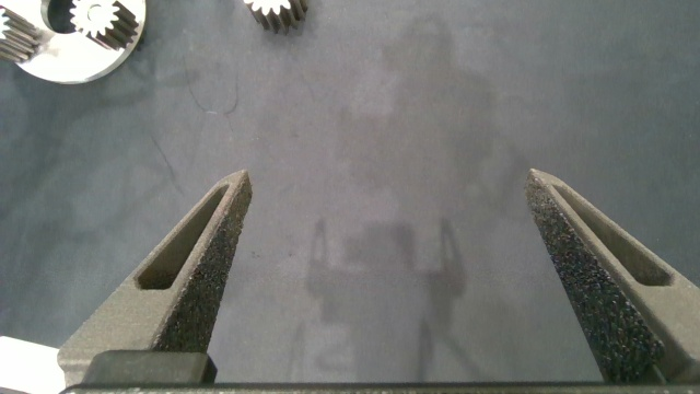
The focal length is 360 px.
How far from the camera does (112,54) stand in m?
0.30

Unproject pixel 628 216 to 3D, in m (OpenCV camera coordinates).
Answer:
(0.231, 0.016, 0.297)

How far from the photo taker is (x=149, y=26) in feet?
1.06

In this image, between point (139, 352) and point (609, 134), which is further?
point (609, 134)

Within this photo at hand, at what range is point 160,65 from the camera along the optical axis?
1.055 ft

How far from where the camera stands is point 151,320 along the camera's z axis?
0.07 m

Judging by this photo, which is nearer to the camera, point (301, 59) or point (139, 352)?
point (139, 352)

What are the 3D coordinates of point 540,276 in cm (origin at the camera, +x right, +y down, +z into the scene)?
(15.7, 6.6, 29.8)

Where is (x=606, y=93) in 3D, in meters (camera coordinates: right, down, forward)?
(0.216, -0.090, 0.303)

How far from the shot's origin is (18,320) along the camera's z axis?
31.6cm

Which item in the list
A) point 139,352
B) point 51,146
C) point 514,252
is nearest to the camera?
point 139,352

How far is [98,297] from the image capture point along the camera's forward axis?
0.31 metres

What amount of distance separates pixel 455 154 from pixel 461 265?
95 mm

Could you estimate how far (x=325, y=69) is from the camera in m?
0.32

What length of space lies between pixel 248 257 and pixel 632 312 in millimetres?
282

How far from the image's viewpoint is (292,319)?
30.6cm

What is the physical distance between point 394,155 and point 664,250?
239 mm

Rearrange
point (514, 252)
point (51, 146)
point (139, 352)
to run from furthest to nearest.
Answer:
point (51, 146) → point (514, 252) → point (139, 352)

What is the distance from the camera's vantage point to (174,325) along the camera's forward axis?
0.07 meters

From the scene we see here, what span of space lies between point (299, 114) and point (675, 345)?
29.0 centimetres

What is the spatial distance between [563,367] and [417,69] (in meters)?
0.28

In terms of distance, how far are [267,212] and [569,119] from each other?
273 mm
